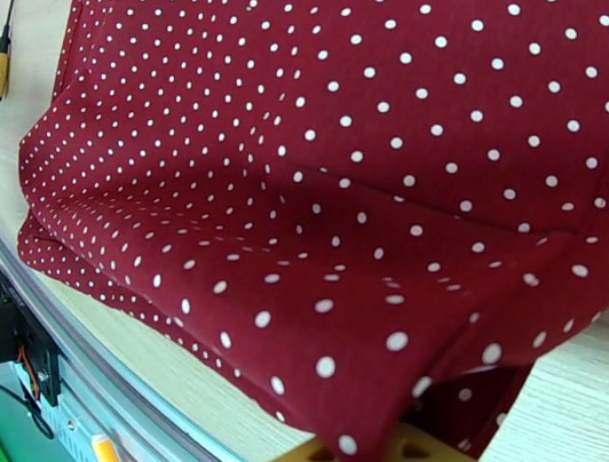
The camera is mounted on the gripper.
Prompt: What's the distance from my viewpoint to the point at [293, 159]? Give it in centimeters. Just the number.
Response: 17.8

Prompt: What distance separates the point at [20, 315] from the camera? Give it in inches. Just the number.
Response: 15.7

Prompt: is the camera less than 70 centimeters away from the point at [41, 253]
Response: Yes.

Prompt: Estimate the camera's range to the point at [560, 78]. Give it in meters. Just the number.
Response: 0.122

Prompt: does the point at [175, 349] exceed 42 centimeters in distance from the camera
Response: No.

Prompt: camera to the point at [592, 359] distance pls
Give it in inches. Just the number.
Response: 4.9

